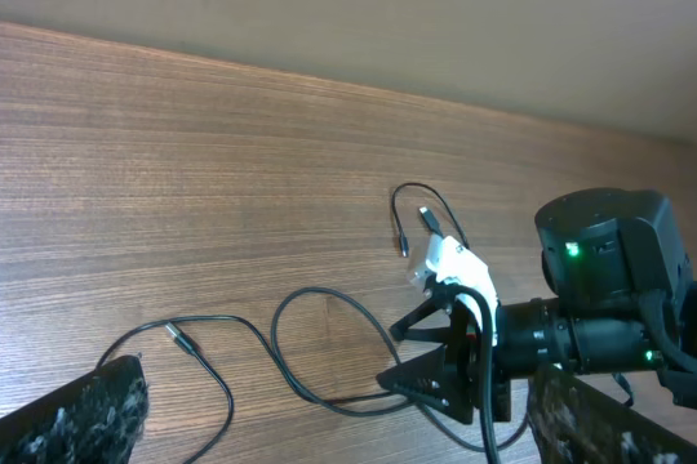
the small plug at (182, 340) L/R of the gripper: left
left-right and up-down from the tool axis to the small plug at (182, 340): 0.130 m to the left, 0.156 m down
